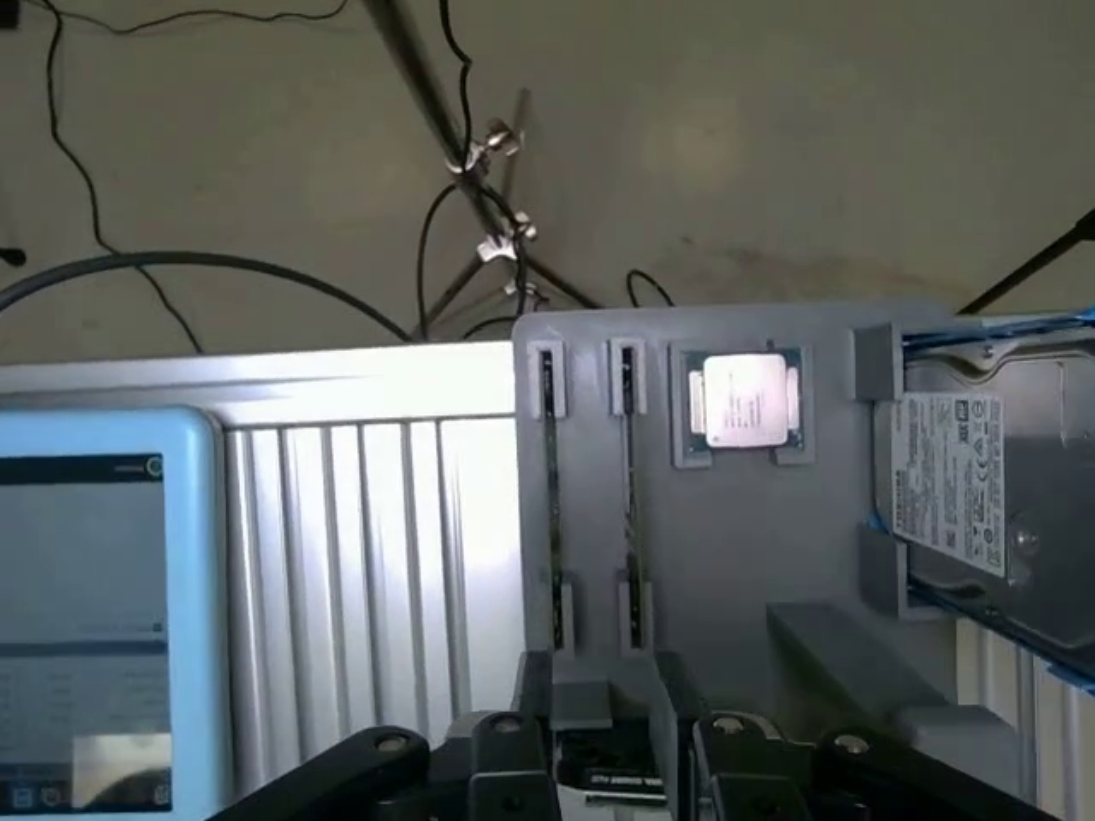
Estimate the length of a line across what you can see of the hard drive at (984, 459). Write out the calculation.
True span: about 10.1 cm
Edge pixels: (984, 341), (984, 623)
Span in pixels = 623 - 341 = 282 px
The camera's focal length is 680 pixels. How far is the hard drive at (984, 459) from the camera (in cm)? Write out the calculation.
Depth = focal length * true span / span in pixels = 680 * 10.1 / 282 = 24.4 cm
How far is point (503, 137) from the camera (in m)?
0.503
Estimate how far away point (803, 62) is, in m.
1.145
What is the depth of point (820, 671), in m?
0.253
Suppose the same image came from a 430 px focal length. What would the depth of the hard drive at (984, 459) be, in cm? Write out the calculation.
Depth = focal length * true span / span in pixels = 430 * 10.1 / 282 = 15.4 cm
